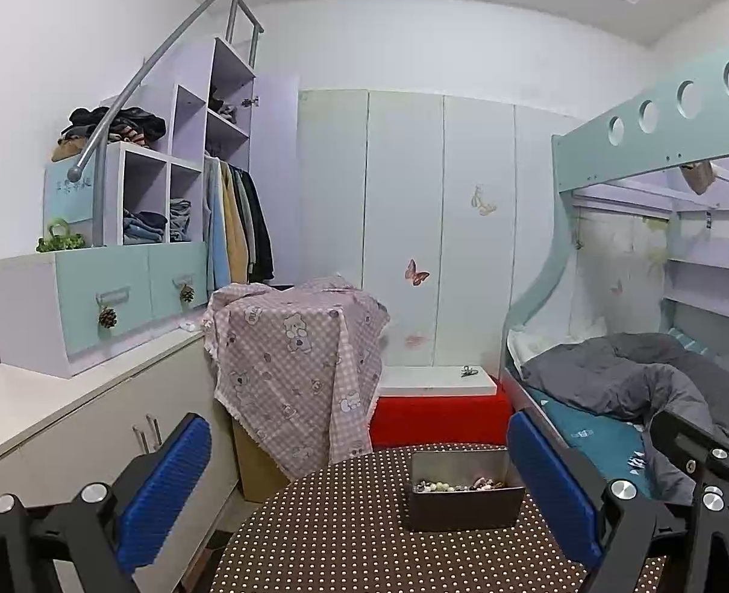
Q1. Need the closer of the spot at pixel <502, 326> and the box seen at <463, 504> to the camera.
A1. Looks like the box seen at <463, 504>.

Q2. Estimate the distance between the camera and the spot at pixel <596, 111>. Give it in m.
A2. It's about 1.68 meters away.

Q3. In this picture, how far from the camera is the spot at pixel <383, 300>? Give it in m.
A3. Estimated at 1.90 meters.

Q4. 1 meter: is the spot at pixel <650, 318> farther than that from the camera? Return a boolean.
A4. True

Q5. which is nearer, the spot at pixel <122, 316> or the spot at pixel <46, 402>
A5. The spot at pixel <46, 402> is closest.

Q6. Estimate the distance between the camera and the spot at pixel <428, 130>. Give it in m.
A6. Roughly 1.76 meters from the viewpoint.

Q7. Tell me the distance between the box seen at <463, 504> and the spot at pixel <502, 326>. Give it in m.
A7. My estimate is 1.63 meters.

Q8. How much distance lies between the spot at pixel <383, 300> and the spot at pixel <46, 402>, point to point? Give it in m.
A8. Roughly 1.58 meters.

